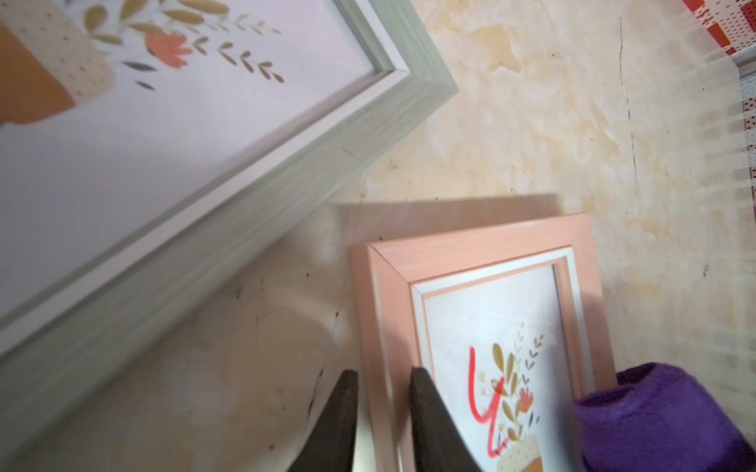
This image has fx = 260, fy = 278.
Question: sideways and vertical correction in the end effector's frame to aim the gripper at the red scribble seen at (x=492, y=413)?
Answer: right by 5.3 cm; down by 3.9 cm

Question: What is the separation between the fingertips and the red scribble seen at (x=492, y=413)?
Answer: 6.7 cm

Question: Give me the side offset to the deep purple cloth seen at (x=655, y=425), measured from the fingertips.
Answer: right by 11.6 cm

